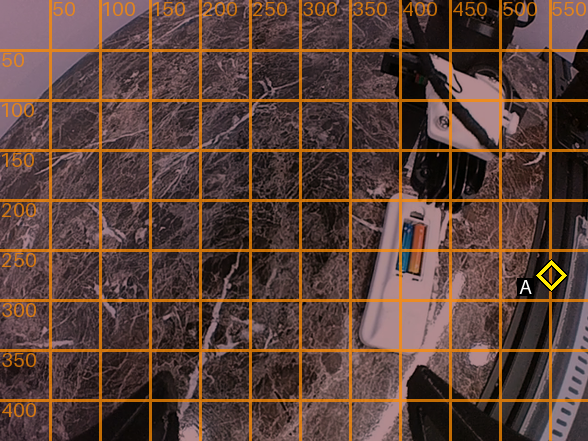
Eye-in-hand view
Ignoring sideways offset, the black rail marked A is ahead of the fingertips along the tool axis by 13.2 centimetres.
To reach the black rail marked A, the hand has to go right.
